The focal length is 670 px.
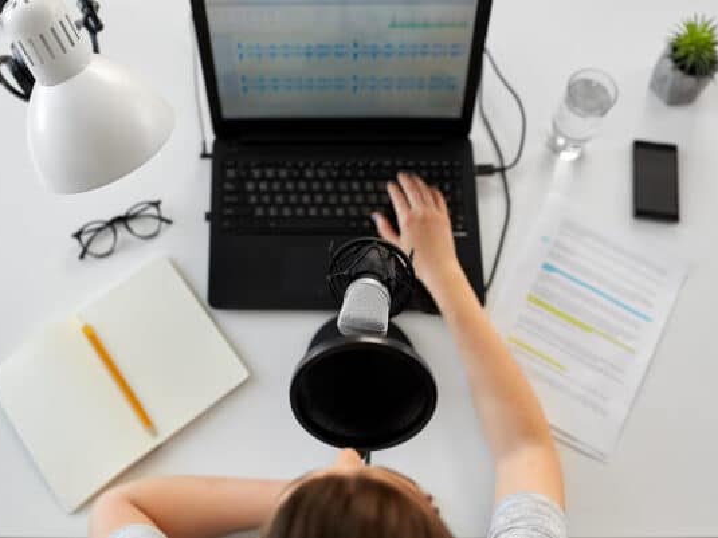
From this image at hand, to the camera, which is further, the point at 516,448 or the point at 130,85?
the point at 516,448

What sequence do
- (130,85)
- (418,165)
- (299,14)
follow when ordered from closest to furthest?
1. (130,85)
2. (299,14)
3. (418,165)

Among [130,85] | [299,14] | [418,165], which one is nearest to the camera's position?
[130,85]

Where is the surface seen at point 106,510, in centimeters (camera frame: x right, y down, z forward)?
(-29, 28, 78)

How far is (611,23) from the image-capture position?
1094 millimetres

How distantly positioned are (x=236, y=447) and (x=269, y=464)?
0.15 ft

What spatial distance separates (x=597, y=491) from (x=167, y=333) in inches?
23.1

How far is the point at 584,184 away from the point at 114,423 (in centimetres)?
73

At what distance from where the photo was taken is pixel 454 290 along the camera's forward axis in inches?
34.8

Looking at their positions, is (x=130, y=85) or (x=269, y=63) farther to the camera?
(x=269, y=63)

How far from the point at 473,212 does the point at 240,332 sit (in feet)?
1.18

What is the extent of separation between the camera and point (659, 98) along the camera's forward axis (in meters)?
1.04

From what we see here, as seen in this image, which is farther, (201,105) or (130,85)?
(201,105)

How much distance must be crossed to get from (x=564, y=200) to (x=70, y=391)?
0.73 m

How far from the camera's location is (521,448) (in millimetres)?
814

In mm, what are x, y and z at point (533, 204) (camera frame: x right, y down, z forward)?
(255, -94, 982)

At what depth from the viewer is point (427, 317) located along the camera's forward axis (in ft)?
2.99

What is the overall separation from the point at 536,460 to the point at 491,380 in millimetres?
108

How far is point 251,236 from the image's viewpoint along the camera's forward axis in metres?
0.93

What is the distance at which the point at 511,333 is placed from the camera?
2.99 ft

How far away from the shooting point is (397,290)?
0.65 m

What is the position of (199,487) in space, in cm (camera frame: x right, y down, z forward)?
(-19, 26, 81)

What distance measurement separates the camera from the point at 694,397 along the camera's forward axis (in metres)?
0.89
